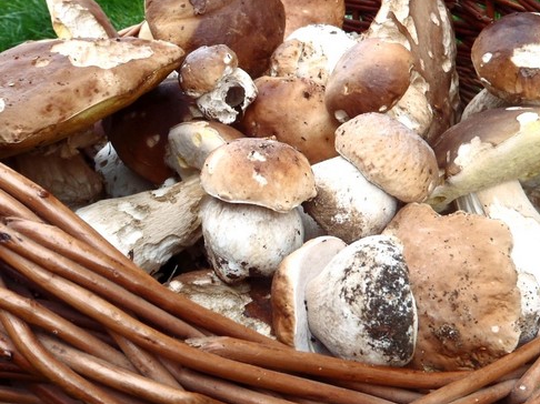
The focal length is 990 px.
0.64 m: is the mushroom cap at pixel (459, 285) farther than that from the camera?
no

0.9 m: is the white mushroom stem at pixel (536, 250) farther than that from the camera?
no

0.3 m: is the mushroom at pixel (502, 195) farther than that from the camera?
yes

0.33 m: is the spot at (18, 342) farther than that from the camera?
yes

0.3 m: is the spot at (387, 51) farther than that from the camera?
yes

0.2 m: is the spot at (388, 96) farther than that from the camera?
yes

